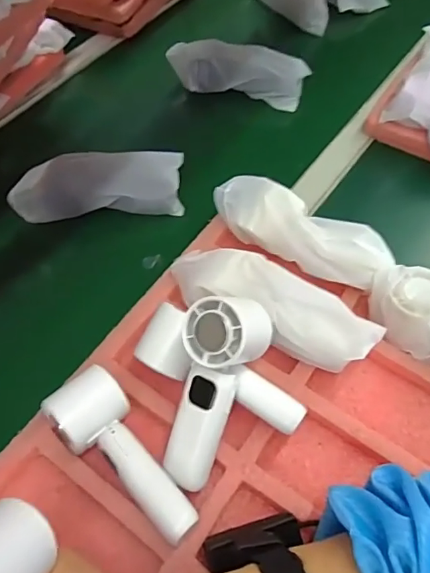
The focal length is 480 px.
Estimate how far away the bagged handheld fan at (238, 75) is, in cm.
69.3
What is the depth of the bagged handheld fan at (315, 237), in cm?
48.2
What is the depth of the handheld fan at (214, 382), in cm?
38.1
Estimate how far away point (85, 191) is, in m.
0.542
